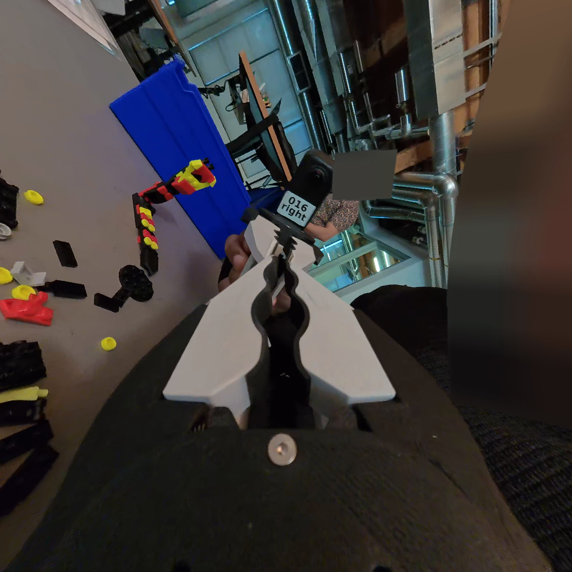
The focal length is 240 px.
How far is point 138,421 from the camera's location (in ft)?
0.192

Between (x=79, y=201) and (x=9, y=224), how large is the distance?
2.67 inches

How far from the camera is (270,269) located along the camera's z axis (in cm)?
12.7

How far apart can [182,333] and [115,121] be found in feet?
1.148

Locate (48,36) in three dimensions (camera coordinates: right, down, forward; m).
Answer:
(-0.231, -0.243, 0.234)

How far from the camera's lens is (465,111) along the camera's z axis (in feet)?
8.738

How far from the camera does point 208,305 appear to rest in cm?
9.8

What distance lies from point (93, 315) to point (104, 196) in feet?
0.394

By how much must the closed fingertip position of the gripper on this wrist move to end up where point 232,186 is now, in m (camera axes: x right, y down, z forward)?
(-0.084, -0.143, 0.228)

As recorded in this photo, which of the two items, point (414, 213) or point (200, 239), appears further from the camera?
point (414, 213)

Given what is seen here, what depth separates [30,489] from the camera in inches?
3.33

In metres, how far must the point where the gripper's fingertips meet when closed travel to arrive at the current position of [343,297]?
3.351

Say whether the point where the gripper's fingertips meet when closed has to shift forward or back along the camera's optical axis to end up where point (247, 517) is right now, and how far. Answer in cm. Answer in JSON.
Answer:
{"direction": "back", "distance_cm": 11.1}

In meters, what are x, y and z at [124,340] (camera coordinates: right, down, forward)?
(-0.108, 0.036, 0.160)

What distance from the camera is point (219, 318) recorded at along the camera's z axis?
0.294 feet

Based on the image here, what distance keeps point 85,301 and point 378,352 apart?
0.542ft

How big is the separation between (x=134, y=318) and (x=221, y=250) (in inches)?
11.77

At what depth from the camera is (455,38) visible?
6.427 feet

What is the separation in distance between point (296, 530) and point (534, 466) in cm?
22.7

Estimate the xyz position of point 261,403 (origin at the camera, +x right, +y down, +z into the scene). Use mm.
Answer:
(-29, 138, 282)

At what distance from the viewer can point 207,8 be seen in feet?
15.710

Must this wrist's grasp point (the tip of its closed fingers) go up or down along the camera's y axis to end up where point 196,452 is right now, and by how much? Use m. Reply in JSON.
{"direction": "down", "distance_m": 0.049}

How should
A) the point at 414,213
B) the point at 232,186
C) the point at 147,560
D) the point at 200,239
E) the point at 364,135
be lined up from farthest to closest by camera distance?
the point at 364,135 > the point at 414,213 > the point at 200,239 > the point at 232,186 > the point at 147,560

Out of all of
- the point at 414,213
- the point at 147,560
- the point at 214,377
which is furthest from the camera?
the point at 414,213

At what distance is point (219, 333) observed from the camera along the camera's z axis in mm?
84

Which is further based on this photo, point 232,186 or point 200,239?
point 200,239

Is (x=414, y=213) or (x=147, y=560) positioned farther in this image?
(x=414, y=213)
